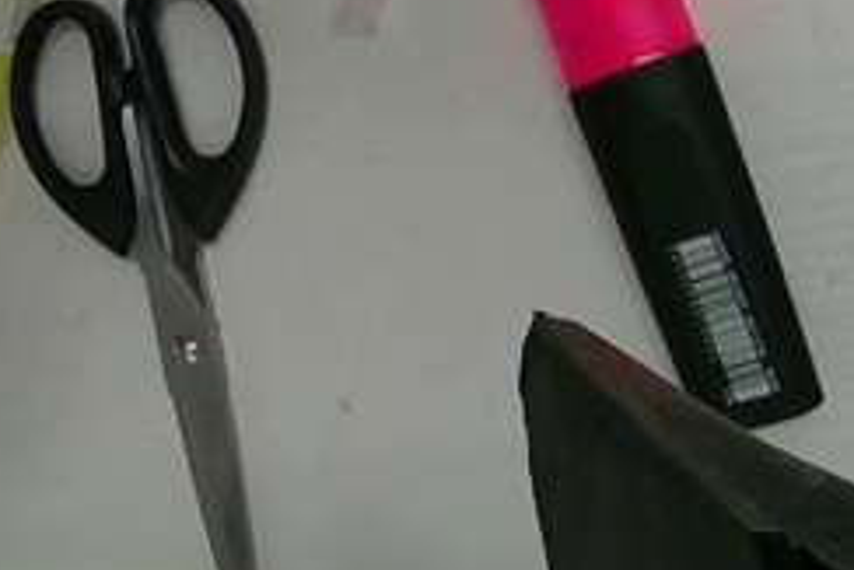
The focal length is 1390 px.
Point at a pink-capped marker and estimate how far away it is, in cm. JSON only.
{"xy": [670, 155], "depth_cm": 26.4}
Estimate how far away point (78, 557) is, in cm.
33.5
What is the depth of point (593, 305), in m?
0.286
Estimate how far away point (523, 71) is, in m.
0.290
